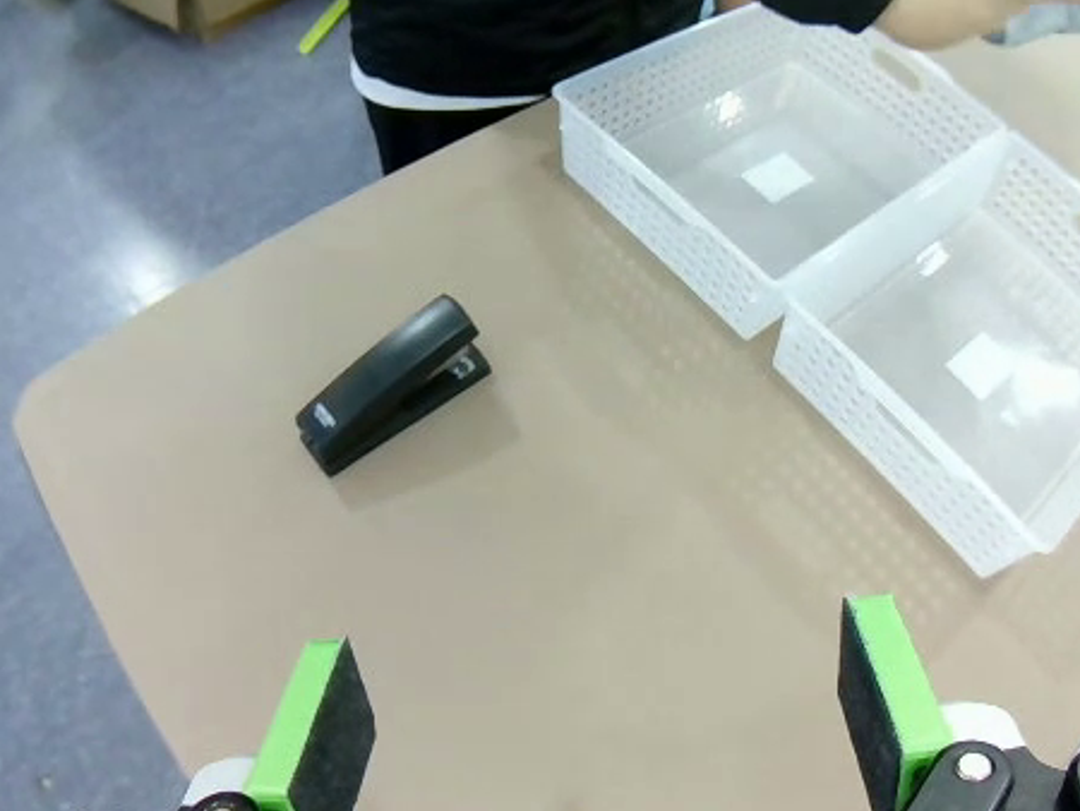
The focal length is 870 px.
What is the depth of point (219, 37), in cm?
212.3
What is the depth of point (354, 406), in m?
0.47
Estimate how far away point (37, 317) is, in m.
1.64
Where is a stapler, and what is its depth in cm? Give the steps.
Location: (392, 382)
Endpoints: (309, 450), (475, 326)
Size in pixels = sqrt((475 - 309)^2 + (450 - 326)^2) = 207 px
True size: about 11.5 cm
Distance from the camera = focal length * true size / size in pixels = 870 * 11.5 / 207 = 48.3 cm
